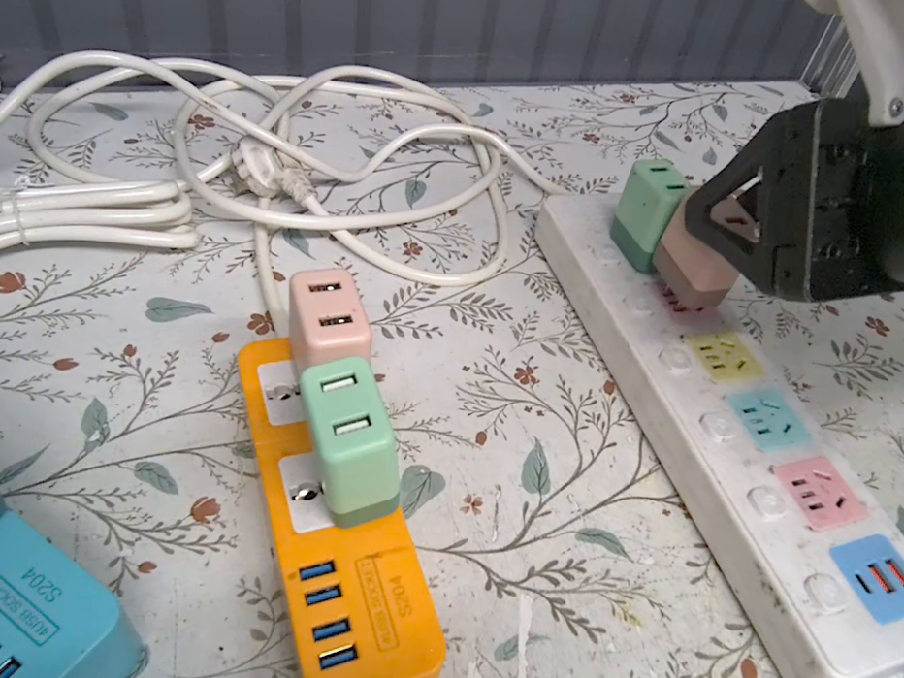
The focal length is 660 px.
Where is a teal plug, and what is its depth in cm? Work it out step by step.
Position in the image: (351, 429)
Edge pixels: (335, 360), (370, 520)
Size in pixels = sqrt((370 - 335)**2 + (520 - 360)**2) = 164 px
True size ~ 5.6 cm
Distance from the camera = focal length * true size / size in pixels = 660 * 5.6 / 164 = 22.5 cm
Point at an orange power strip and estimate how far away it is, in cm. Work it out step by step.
Position in the image: (364, 615)
Edge pixels: (275, 544), (403, 519)
Size in pixels = sqrt((403 - 275)**2 + (544 - 519)**2) = 130 px
True size ~ 4.8 cm
Distance from the camera = focal length * true size / size in pixels = 660 * 4.8 / 130 = 24.4 cm
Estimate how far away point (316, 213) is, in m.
0.391
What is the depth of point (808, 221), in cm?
23.5
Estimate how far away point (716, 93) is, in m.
0.639
